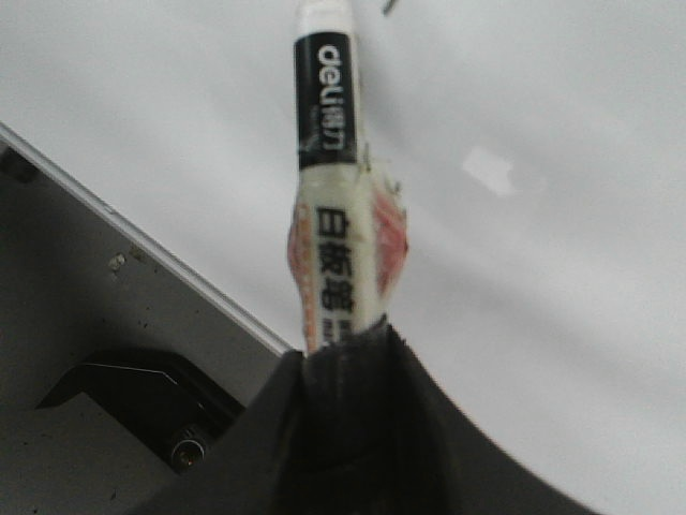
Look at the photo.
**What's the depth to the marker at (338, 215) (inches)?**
Roughly 4.3 in

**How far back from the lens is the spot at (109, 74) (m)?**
Roughly 0.255 m

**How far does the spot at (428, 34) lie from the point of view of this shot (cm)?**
Roughly 15.2 cm

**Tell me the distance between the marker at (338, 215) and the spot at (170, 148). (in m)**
Roughly 0.183 m

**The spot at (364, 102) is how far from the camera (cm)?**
Roughly 18.1 cm

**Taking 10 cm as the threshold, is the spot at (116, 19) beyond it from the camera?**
Yes

